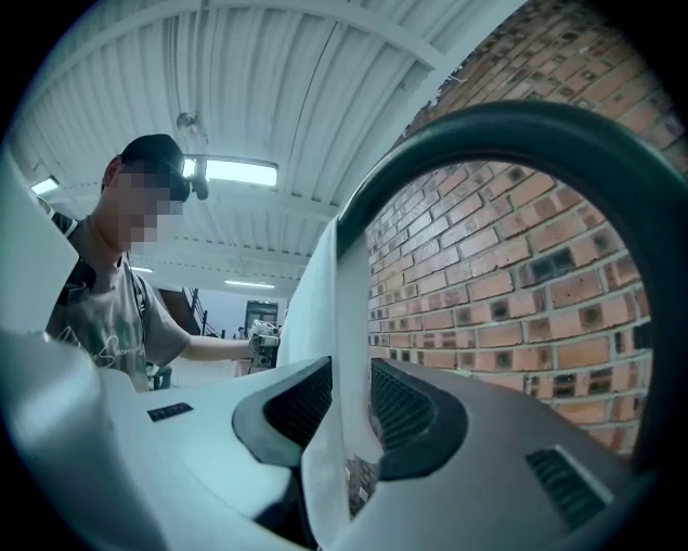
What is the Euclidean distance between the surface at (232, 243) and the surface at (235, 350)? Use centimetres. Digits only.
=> 277
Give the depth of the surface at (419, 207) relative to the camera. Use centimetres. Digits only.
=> 58
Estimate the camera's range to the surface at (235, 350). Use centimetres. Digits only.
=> 45
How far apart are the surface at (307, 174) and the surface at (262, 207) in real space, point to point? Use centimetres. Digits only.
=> 59
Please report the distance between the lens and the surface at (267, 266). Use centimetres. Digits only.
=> 343
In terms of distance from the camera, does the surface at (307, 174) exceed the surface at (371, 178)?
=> yes
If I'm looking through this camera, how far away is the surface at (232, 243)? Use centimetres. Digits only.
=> 255
